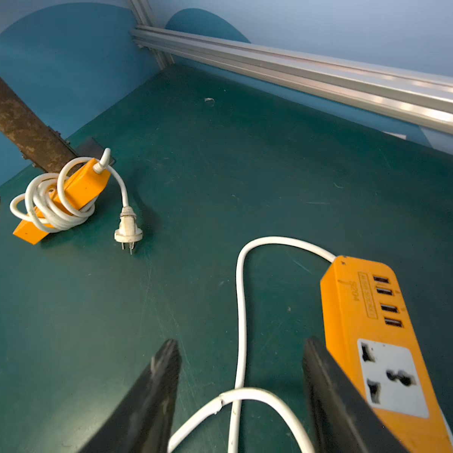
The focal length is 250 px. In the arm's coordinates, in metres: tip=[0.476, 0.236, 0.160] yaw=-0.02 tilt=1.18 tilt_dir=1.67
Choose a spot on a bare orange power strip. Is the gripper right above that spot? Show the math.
Bare orange power strip: at (373, 346)
Where the gripper would land: (284, 402)
Offset right in the image: about 0.062 m
Offset up in the image: about 0.019 m
Image right, in the arm's axes = (cos(yaw), sin(yaw)) = (cos(-0.02), sin(-0.02)) = (1.000, -0.020)
Image up, in the arm's axes = (-sin(yaw), cos(yaw)) = (0.020, 1.000)
Move = offset right * image right + offset up * image up = 0.062 * (1.000, -0.020) + 0.019 * (0.020, 1.000) = (0.062, 0.018) m
Target = tip + move = (0.476, 0.236) + (0.062, 0.018) = (0.538, 0.254) m
Distance to move = sqrt(0.062^2 + 0.018^2) = 0.065 m
Lined up (within 0.02 m)? 0.065 >= 0.02, so no
